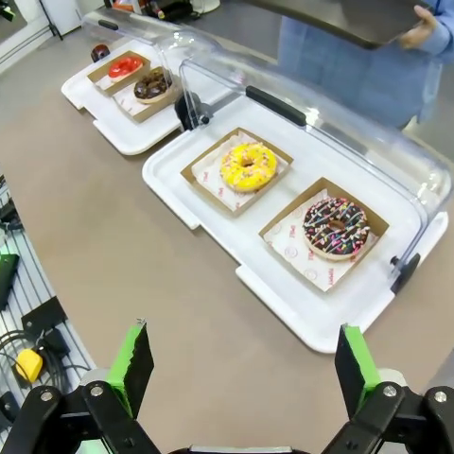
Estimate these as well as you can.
If I crop a thin strip at a time from the left side, which of the yellow donut @ column 248, row 167 or the sprinkled donut @ column 336, row 229 stays in the picture longer?
(1) the yellow donut (2) the sprinkled donut
Answer:
2
A robot computes the horizontal offset from the yellow donut @ column 248, row 167 to the sprinkled donut @ column 336, row 229 in image pixels, with x increasing rightward. Is that offset positive or negative?
(1) negative (2) positive
Answer:
2
